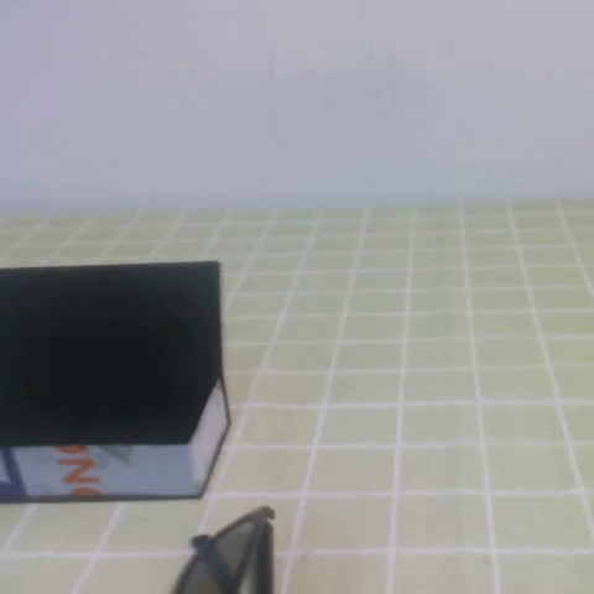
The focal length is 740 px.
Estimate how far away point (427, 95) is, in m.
0.70
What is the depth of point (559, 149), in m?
0.72
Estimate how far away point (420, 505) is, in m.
0.38
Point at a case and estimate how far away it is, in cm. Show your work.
Pixel: (111, 359)
Edges: (110, 265), (116, 499)
Size in pixels = sqrt((116 - 110)**2 + (499 - 265)**2) = 234 px
Actual size ~ 13.1 cm
Distance from the camera = focal length * actual size / size in pixels = 740 * 13.1 / 234 = 41.4 cm
